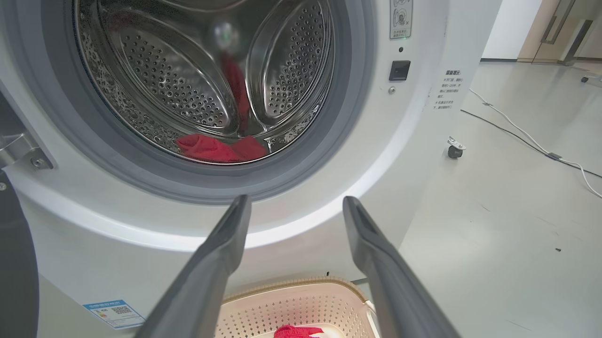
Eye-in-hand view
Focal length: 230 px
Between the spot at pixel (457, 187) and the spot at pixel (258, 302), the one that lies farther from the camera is the spot at pixel (457, 187).
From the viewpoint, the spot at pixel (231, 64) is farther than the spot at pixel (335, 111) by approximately 0.250 m.
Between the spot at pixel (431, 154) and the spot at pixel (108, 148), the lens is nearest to the spot at pixel (108, 148).
